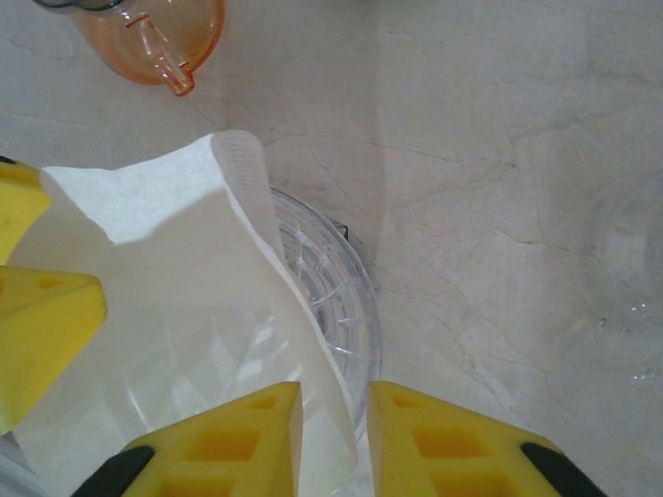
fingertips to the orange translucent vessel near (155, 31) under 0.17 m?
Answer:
Nope.
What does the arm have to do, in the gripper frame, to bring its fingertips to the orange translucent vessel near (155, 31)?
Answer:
0.105 m left, 0.083 m up, 0.206 m forward.
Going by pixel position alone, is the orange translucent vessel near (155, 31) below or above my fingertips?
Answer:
Above.
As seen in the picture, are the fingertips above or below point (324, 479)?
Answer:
Above.
